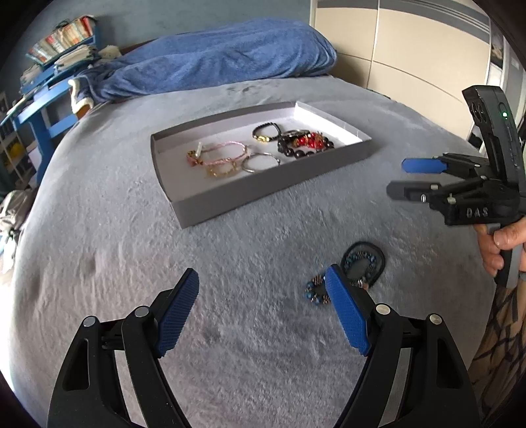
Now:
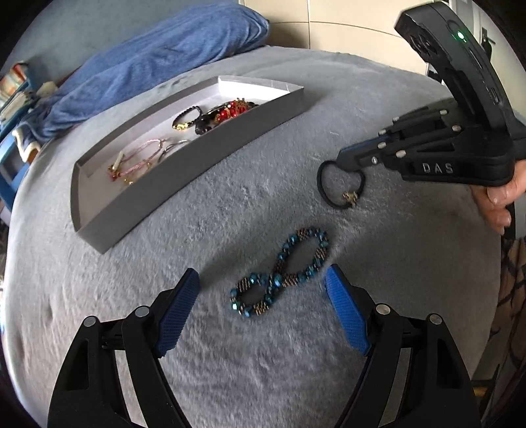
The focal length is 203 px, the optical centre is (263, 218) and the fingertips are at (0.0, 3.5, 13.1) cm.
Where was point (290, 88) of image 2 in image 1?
[360, 135]
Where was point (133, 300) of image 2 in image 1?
[215, 275]
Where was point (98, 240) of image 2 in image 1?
[187, 217]
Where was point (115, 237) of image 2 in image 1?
[200, 218]
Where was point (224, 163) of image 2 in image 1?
[304, 185]
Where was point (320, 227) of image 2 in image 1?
[372, 253]
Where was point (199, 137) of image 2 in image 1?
[290, 160]
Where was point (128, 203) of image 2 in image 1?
[222, 196]
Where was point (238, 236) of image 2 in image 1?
[315, 246]
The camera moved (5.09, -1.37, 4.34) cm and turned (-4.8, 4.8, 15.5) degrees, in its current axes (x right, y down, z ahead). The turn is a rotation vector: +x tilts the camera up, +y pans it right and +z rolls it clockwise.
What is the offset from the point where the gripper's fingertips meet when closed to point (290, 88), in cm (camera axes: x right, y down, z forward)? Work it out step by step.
In image 1: (360, 135)
Lens distortion: too large to triangulate
Depth ≈ 23.2 cm
Right of the camera ≈ 3.6 cm
Down from the camera ≈ -17.5 cm
From the fingertips = (right, down, depth) − fingertips = (3.6, -17.5, 23.2) − (0.0, 3.5, 13.1) = (3.6, -21.0, 10.1) cm
Is that point where the fingertips would close? no
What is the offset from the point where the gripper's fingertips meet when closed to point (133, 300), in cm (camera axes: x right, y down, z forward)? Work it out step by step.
In image 1: (215, 275)
Lens distortion: too large to triangulate
Depth ≈ 11.2 cm
Right of the camera ≈ -9.0 cm
Down from the camera ≈ 5.7 cm
From the fingertips = (right, down, depth) − fingertips = (-9.0, 5.7, 11.2) − (0.0, 3.5, 13.1) = (-9.0, 2.2, -1.9) cm
Is that point where the fingertips would close? no
